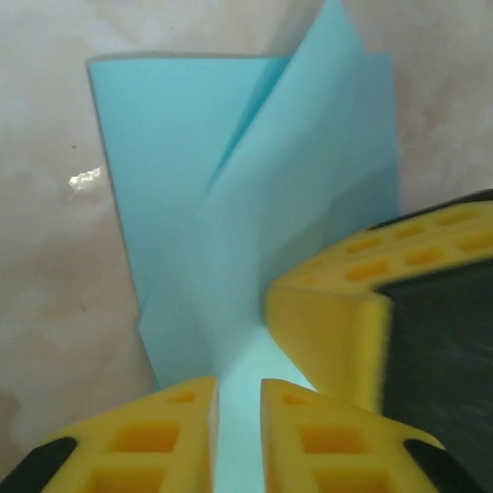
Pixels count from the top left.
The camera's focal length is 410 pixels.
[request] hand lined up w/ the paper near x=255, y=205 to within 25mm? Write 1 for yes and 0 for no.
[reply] 0
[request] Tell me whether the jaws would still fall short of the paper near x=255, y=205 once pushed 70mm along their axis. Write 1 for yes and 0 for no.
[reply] 0
